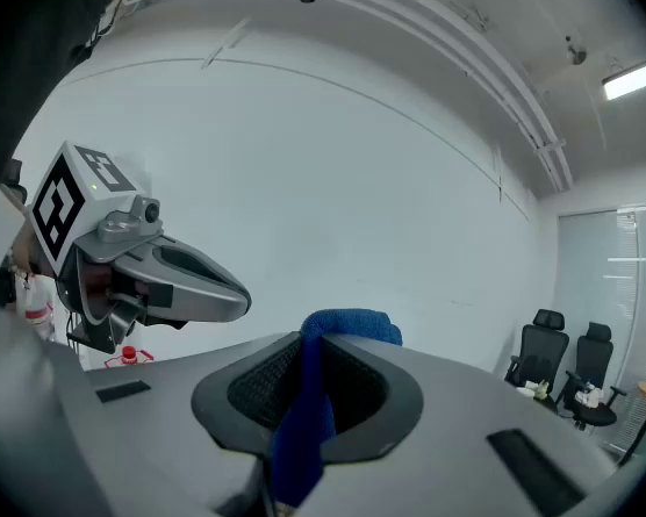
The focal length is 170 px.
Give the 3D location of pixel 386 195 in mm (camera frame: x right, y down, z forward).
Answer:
(315, -307, 809)

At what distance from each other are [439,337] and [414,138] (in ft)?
3.996

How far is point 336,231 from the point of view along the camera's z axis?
0.757 m

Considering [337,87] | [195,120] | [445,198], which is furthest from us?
[445,198]

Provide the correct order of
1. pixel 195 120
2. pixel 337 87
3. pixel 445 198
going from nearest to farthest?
pixel 195 120, pixel 337 87, pixel 445 198

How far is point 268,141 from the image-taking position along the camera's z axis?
26.13 inches

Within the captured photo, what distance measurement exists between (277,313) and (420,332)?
789 mm

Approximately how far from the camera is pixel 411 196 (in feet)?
2.774

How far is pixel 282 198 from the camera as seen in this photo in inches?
27.34

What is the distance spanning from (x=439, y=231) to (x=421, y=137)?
23.08 inches

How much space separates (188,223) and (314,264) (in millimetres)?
551

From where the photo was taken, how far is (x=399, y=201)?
0.827 meters

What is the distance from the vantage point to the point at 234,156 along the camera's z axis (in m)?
0.633

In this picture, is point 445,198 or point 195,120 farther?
point 445,198

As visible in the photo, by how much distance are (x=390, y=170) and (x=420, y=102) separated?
2.170ft

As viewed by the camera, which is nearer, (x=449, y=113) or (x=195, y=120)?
(x=195, y=120)

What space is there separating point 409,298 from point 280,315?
648mm

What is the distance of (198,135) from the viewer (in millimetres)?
582

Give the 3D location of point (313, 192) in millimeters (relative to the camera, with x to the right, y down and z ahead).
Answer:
(-42, -286, 724)

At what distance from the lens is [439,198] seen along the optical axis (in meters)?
0.894

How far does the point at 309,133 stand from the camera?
702 mm

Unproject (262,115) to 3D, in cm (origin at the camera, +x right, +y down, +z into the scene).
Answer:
(-28.6, -66.6, 64.6)

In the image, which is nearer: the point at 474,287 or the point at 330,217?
the point at 330,217
